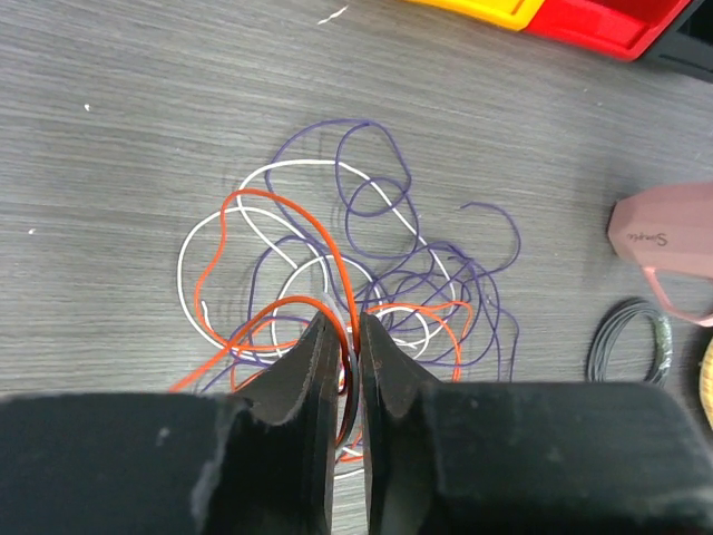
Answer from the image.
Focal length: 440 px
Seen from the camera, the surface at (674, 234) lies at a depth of 34.2 cm.
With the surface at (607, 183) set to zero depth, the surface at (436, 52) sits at -8.7 cm.
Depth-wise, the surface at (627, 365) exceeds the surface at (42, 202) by 21.3 cm.
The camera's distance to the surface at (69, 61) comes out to 22.8 cm.
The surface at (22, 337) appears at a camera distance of 23.3 cm.
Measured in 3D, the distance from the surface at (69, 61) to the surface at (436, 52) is 23.2 cm.
